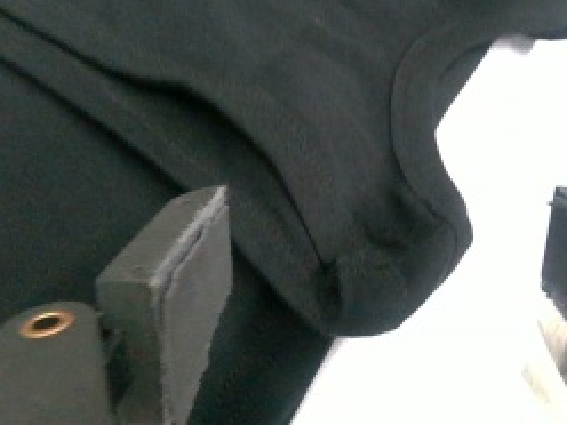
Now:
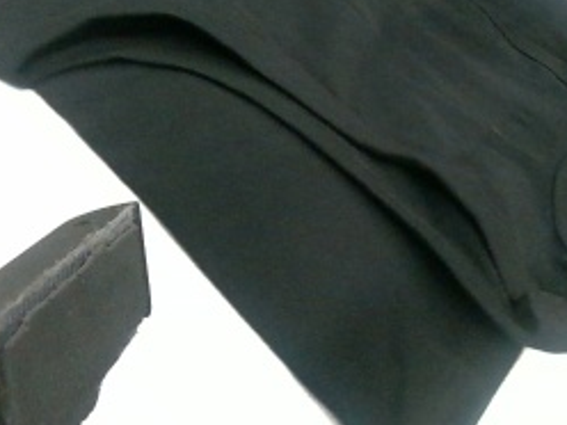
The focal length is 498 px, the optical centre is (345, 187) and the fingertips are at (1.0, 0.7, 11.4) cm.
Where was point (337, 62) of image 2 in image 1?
out of view
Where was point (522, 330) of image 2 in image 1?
[324, 315]
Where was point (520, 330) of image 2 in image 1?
[322, 315]
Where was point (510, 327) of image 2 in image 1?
[311, 313]
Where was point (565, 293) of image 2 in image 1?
[392, 243]
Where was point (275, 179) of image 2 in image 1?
out of view
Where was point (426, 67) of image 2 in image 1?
out of view
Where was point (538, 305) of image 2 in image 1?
[348, 273]
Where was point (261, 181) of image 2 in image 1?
out of view
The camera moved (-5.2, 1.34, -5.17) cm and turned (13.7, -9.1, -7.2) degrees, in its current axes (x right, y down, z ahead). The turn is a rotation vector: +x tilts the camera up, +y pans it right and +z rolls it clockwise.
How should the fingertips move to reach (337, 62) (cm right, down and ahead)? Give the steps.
In image 1: out of view, so can't triangulate
Depth ~ 25.2 cm
Right of the camera = (x - centre x) * depth / focal length = (337 - 345) * 25.2 / 498 = -0.4 cm
Down from the camera = (y - centre y) * depth / focal length = (62 - 187) * 25.2 / 498 = -6.3 cm
Offset = (right, down, depth) - fingertips = (-0.4, -6.3, 25.2) - (1.0, 0.7, 11.4) = (-1.4, -7.0, 13.8) cm
Is that point where the fingertips would close? no
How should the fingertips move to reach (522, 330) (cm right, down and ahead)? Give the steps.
In image 1: (324, 315)
Lens distortion: small
With the camera's turn undone = (324, 315) rotated by (-13.7, 9.1, 7.2) degrees = (380, 455)
Disparity in x = 380 - 522 = -142 px
Pixels from centre = 380 - 345 = 35 px
Depth = (focal length * move right - pixels from centre * move ahead) / disparity = (498 * (-5.2) - 35 * (-5.17)) / (-142) = (-2589.6 - (-180.95)) / (-142) = -2408.65 / (-142) = 17.0 cm
Right of the camera = (x - centre x) * depth / focal length = (522 - 345) * 17.0 / 498 = 6.0 cm
Down from the camera = (y - centre y) * depth / focal length = (330 - 187) * 17.0 / 498 = 4.9 cm
Offset = (right, down, depth) - fingertips = (6.0, 4.9, 17.0) - (1.0, 0.7, 11.4) = (5.0, 4.2, 5.6) cm
Is that point where the fingertips would close? no
